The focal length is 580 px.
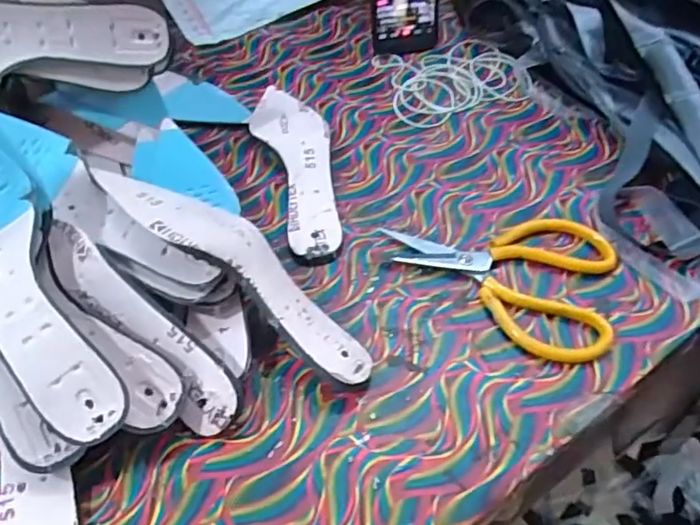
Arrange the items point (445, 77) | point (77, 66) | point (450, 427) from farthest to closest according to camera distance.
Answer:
point (445, 77), point (77, 66), point (450, 427)

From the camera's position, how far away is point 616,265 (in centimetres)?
47.2

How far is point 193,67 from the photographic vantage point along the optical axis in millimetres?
663

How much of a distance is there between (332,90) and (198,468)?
42.0cm

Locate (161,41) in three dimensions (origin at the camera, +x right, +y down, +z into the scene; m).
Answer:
(-0.155, -0.182, 0.476)

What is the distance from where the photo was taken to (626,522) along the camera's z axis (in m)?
0.979

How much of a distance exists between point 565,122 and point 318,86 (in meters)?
0.267

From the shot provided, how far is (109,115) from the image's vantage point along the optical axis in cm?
49.5

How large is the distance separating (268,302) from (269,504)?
0.129 meters

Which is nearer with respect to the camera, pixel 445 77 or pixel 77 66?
pixel 77 66

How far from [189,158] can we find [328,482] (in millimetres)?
296

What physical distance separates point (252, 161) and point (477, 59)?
0.296 metres

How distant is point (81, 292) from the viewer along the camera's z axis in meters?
0.381

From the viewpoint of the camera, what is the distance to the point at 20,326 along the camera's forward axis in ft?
1.154

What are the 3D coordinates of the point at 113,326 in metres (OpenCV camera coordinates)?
(-0.155, 0.042, 0.380)

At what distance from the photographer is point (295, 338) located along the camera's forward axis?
1.283 feet

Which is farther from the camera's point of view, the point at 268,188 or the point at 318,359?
the point at 268,188

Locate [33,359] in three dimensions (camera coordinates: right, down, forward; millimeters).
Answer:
(-190, 58, 347)

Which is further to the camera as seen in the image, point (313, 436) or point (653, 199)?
point (653, 199)

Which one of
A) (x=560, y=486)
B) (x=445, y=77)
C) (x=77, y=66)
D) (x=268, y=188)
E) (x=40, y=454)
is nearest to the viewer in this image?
(x=40, y=454)

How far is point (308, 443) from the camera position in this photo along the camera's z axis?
38.5cm

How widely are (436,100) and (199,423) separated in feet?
1.352

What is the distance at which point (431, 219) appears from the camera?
0.511 metres
